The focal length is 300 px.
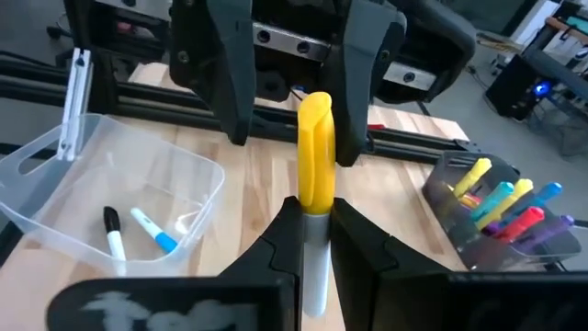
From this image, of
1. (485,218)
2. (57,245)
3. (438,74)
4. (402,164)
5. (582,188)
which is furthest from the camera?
(582,188)

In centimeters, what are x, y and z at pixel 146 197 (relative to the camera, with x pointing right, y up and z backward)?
(-19.0, -4.3, -38.8)

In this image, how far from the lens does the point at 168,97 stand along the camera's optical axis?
52.1 cm

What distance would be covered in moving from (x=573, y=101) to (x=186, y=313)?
3968 mm

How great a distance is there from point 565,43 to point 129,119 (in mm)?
4332

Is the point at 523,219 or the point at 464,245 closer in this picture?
the point at 523,219

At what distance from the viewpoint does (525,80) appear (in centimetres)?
284.6

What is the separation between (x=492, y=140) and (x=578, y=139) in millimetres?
922

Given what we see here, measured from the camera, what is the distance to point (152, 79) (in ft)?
1.868

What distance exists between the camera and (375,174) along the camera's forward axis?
0.541 m

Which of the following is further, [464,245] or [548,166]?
[548,166]

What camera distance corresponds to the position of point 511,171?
1.698 feet

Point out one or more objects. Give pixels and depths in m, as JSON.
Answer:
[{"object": "yellow marker", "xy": [317, 148], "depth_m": 0.089}]

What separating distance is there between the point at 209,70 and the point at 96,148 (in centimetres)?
37.9

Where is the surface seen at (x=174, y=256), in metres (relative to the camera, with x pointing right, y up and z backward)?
(-0.110, -0.085, -0.276)

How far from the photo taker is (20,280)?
288mm

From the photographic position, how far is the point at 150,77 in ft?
1.879

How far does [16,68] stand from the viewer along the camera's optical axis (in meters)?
0.476
